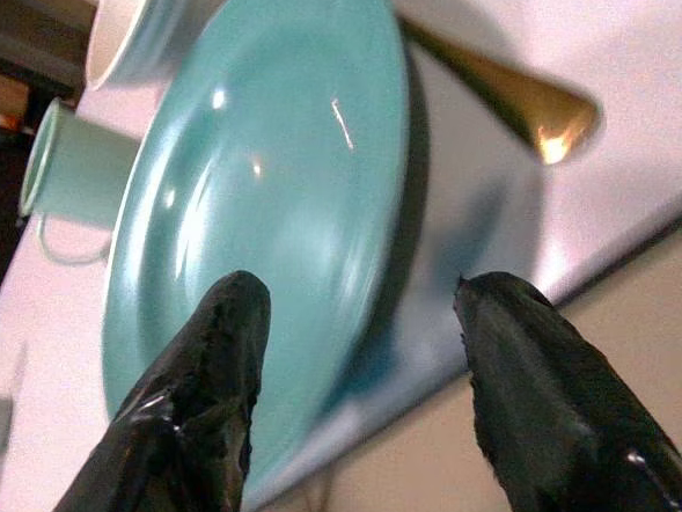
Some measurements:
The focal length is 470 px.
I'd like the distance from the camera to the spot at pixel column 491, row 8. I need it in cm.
14.6cm.
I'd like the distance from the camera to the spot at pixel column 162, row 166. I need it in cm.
25.3cm.
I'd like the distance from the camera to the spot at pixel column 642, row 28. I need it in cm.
11.4cm.
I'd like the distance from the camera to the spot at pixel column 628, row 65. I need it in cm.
11.5cm.
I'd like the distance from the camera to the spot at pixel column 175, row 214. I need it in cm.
25.4cm.
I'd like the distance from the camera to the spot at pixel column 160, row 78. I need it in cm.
28.0cm.
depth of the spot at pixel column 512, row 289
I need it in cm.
8.5cm.
